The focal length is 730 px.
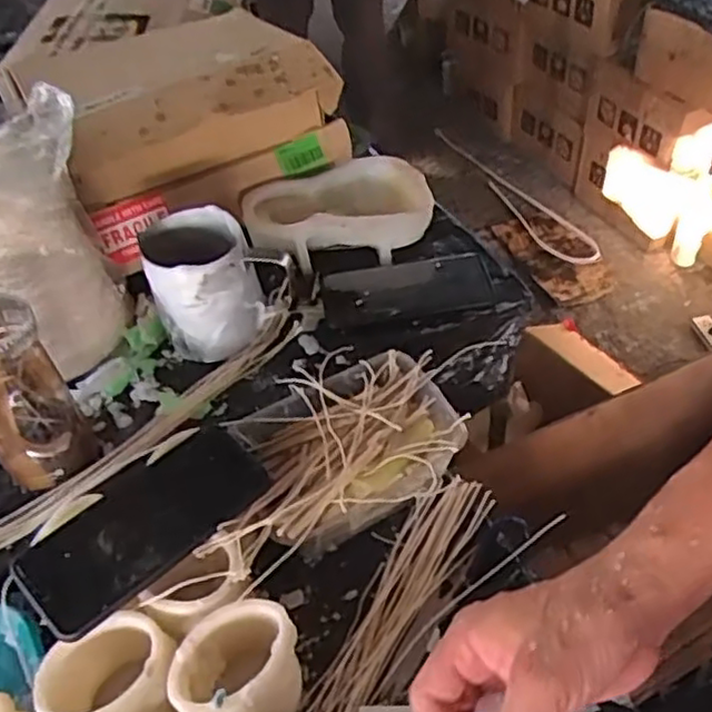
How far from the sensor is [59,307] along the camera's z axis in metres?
0.614

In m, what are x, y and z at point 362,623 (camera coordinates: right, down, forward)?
(0.006, 0.195, 0.533)

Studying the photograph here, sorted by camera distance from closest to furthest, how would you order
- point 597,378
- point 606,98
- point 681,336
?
point 597,378 < point 681,336 < point 606,98

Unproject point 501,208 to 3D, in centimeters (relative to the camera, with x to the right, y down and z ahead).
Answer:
(39.4, -39.4, 194.2)

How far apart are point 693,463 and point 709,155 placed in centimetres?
152.4

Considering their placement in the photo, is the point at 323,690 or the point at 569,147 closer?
the point at 323,690

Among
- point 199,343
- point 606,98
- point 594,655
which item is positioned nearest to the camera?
point 594,655

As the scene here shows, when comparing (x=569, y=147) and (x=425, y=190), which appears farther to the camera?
(x=569, y=147)

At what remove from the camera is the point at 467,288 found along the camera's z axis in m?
0.692

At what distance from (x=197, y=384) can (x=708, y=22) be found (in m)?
1.218

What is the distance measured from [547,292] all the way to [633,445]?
988 mm

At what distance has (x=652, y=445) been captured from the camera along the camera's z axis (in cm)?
76.9

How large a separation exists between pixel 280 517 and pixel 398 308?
24.0cm

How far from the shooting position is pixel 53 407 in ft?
1.958

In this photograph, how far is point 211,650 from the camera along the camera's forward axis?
480 mm

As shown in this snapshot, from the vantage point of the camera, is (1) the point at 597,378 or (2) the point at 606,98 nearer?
(1) the point at 597,378

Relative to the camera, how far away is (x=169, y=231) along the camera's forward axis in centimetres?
64.5

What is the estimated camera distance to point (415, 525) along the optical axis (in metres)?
0.566

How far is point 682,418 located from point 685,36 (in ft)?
3.612

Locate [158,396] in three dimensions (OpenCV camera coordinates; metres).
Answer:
(-0.161, 0.034, 0.630)

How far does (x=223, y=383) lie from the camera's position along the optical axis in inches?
24.83

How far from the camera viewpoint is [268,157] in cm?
75.2

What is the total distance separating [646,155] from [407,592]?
4.821ft
